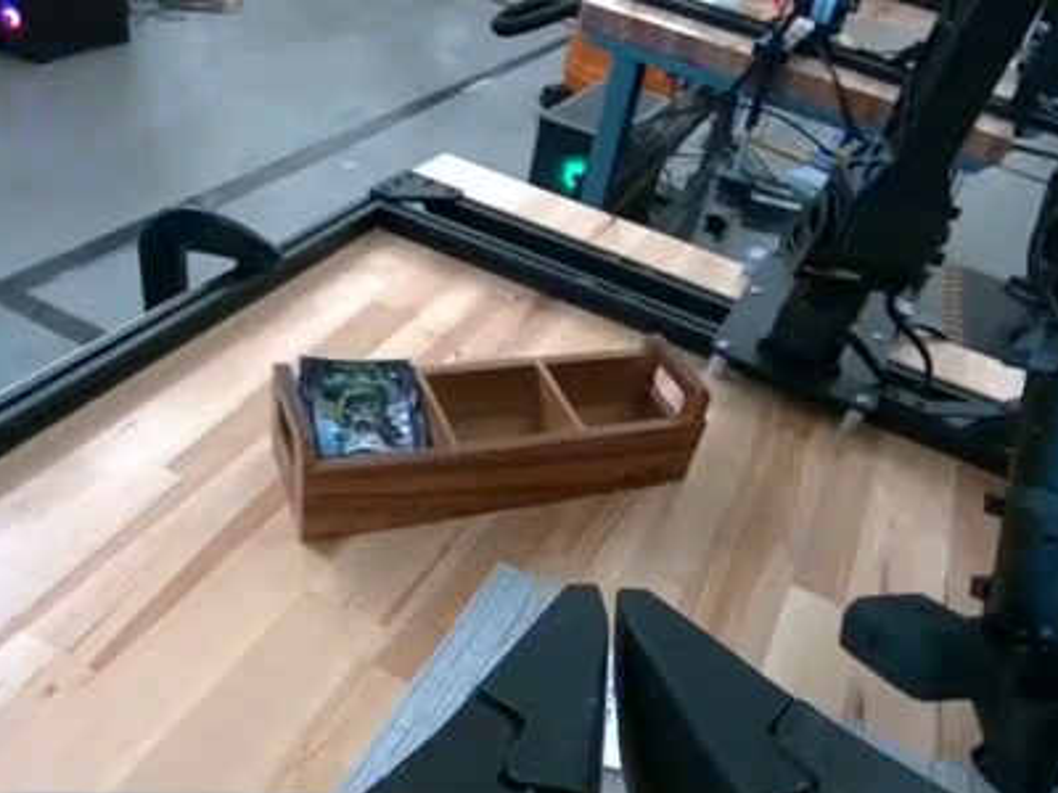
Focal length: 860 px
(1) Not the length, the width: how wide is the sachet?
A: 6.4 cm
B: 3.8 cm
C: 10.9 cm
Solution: A
